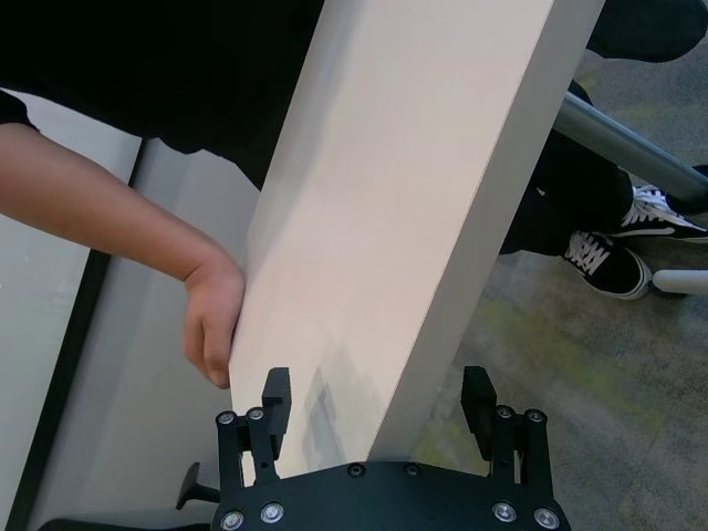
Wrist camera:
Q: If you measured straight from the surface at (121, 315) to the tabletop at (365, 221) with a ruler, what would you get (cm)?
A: approximately 130.7 centimetres
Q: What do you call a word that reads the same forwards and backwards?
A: A palindrome.
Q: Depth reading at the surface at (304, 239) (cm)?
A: approximately 26.6 centimetres
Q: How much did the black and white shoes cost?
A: I can't tell what the shoes cost just by looking at them.
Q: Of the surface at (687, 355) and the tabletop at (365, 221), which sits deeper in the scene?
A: the surface at (687, 355)
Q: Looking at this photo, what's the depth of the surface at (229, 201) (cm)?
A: approximately 130.9 centimetres
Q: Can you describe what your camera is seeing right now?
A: A black gripper is in front of a pale, flat surface, with a person's bare arm and hand beside it on the left and someone's legs in black and white shoes over a patterned floor on the right.
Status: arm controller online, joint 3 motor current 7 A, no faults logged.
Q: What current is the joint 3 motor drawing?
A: The joint 3 motor is drawing 7 A.
